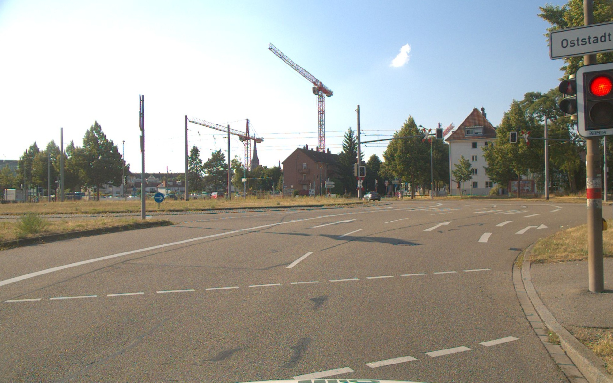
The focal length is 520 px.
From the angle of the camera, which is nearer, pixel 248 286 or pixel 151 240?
pixel 248 286

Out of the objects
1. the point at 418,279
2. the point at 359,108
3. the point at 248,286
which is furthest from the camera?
the point at 359,108

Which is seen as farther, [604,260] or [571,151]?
[571,151]

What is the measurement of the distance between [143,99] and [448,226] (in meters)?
13.3

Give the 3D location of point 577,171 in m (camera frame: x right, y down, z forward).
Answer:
(38.63, -2.31, 74.92)

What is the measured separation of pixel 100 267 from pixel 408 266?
237 inches

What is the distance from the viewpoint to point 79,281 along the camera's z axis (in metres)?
8.55

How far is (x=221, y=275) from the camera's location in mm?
9093

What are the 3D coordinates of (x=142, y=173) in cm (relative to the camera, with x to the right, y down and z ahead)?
(-701, -60, 2135)

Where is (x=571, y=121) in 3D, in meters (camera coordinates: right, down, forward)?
(30.92, -7.62, 61.35)

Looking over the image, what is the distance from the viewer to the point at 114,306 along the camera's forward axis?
6694 millimetres

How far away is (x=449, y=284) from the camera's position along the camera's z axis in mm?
8302

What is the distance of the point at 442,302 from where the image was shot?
7001mm

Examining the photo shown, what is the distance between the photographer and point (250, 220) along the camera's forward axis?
23.6 meters

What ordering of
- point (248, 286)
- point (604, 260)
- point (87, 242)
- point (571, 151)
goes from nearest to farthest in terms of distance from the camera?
point (248, 286)
point (604, 260)
point (87, 242)
point (571, 151)

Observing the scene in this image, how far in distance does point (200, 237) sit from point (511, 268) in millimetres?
9616

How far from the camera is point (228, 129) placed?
61452 mm

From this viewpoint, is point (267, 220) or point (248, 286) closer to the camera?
point (248, 286)

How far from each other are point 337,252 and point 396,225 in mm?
8306

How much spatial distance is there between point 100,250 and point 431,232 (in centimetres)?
1037

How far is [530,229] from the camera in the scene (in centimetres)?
1819

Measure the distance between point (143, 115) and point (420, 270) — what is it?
15.4 metres

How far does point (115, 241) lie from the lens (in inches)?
585
